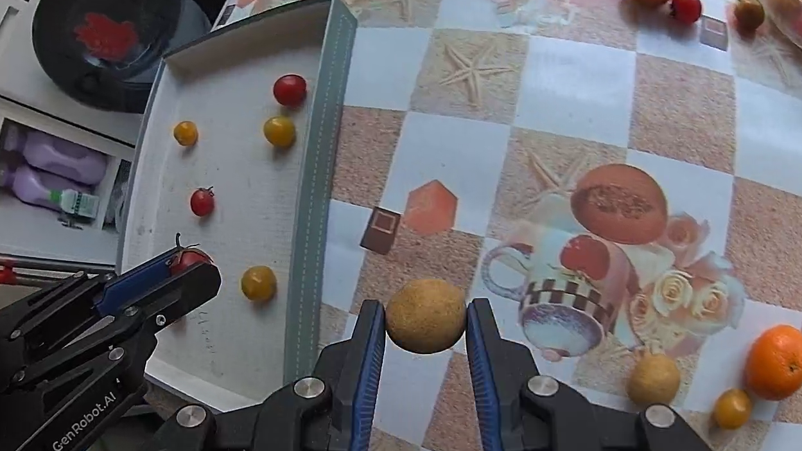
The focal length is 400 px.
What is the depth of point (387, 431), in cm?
20.7
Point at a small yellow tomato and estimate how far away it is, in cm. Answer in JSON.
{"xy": [731, 408], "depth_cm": 13.3}
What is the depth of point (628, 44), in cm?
19.9
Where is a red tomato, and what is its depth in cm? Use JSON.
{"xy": [686, 6], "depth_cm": 17.3}
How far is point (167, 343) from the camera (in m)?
0.275
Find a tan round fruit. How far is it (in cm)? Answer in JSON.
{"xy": [426, 316], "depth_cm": 11.4}
